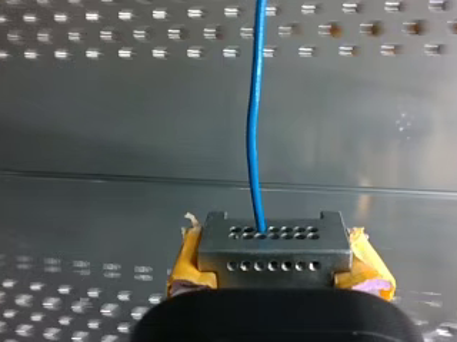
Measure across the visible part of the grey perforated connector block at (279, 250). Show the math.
True span ≈ 4.0 cm
Edges: (199, 250), (349, 250)
Apparent span = 349 - 199 = 150 px
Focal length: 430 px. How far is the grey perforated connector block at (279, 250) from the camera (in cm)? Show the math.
Depth = focal length * true span / apparent span = 430 * 4.0 / 150 = 11.5 cm
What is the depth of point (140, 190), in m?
0.246
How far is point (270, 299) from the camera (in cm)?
8.2
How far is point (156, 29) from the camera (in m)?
0.232
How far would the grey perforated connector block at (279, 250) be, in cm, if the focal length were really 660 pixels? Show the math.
Depth = focal length * true span / apparent span = 660 * 4.0 / 150 = 17.6 cm
